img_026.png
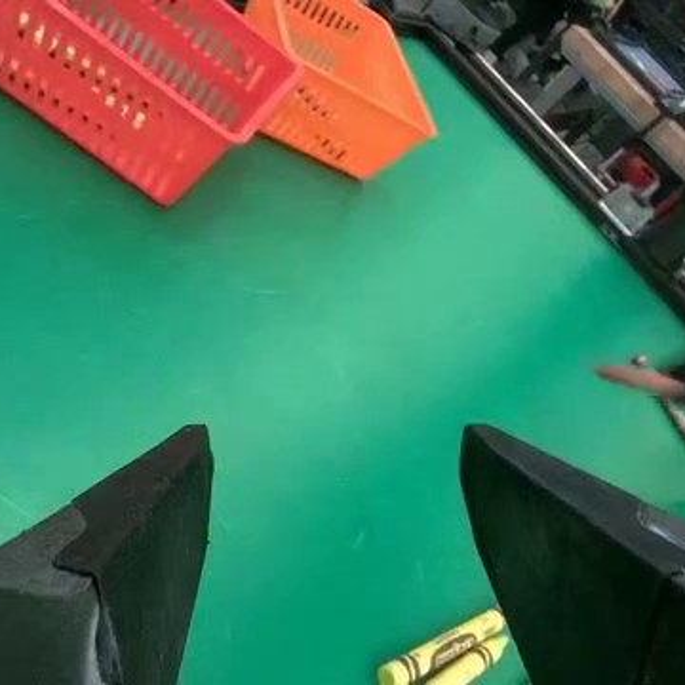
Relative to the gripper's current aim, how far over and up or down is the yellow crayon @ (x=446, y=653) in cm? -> right: 4.8, down: 11.9
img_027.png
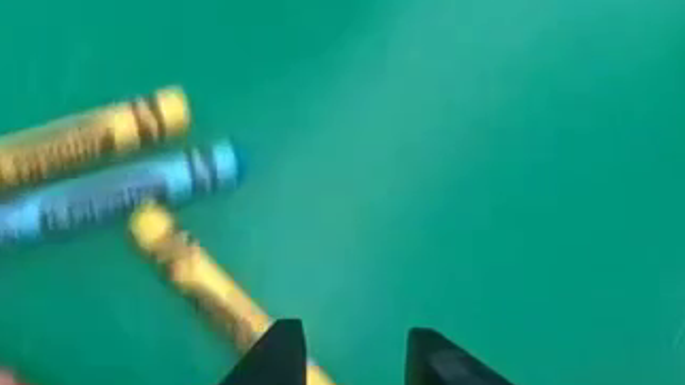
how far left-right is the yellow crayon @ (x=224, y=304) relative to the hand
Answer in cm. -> left: 2.8
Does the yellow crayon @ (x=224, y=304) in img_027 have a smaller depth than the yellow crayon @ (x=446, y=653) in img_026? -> Yes.
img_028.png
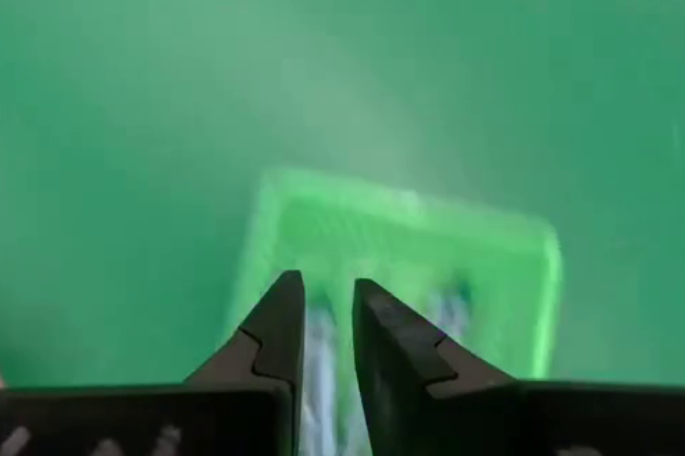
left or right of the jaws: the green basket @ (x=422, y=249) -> right
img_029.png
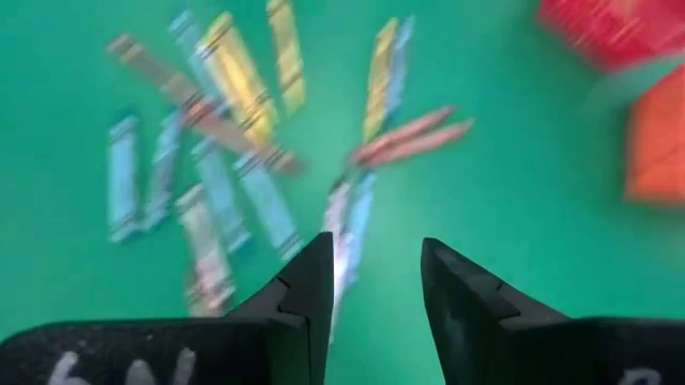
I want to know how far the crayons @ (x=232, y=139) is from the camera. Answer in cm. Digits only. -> 25.9
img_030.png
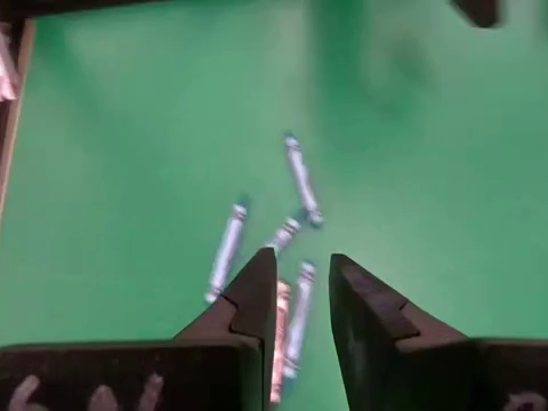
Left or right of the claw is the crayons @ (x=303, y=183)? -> right
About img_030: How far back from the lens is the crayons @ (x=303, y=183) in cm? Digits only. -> 30.0
